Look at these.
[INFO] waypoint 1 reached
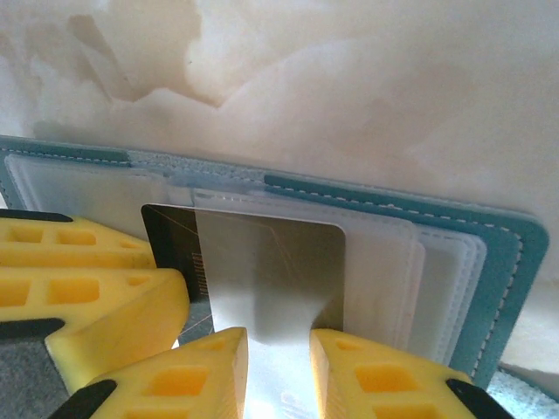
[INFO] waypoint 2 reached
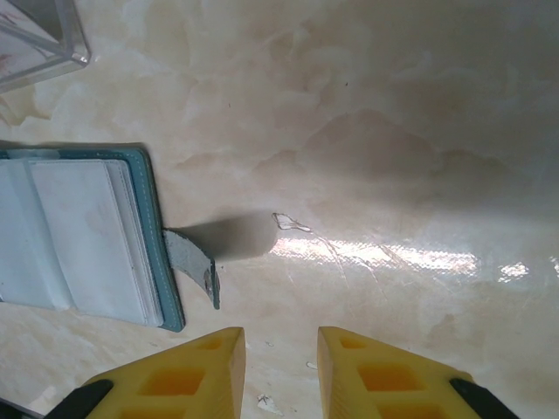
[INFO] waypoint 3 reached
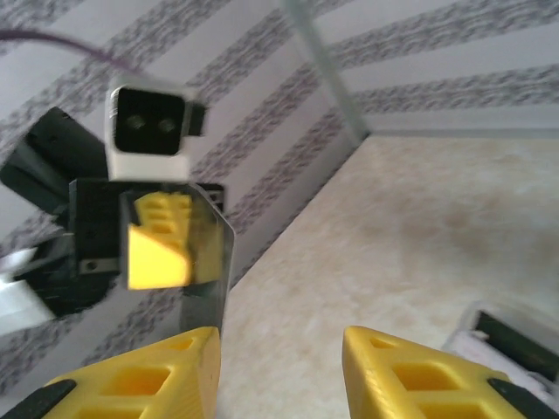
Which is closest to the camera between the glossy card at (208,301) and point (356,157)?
the glossy card at (208,301)
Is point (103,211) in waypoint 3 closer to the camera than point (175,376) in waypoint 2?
no
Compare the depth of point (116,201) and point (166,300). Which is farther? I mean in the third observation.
point (166,300)
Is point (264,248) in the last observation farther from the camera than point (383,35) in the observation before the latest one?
yes
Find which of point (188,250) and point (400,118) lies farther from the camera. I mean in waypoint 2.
point (188,250)
